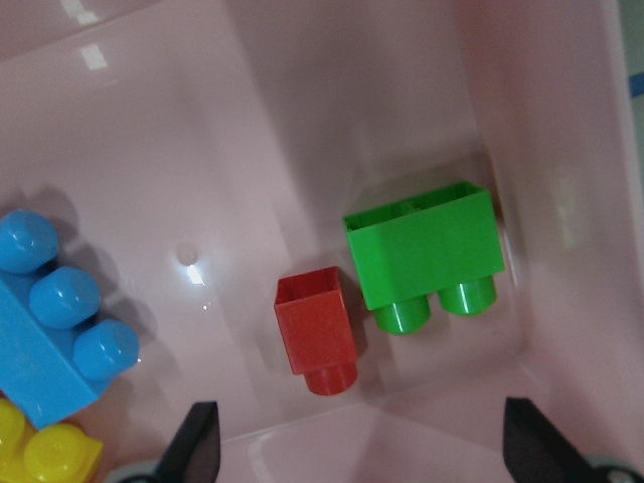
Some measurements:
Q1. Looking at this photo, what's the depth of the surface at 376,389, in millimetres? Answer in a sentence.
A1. The distance from the camera to the surface at 376,389 is 257 millimetres.

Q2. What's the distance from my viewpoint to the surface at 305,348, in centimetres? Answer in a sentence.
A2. The surface at 305,348 is at a depth of 20.9 centimetres.

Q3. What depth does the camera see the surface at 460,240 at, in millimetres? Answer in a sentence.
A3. The surface at 460,240 is at a depth of 200 millimetres.

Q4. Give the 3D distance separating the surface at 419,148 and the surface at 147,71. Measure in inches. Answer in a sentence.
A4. The 3D distance between the surface at 419,148 and the surface at 147,71 comes to 5.1 inches.

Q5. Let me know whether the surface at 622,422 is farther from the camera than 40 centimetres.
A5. nope

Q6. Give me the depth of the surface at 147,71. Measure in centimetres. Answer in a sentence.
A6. The range from the camera to the surface at 147,71 is 21.1 centimetres.

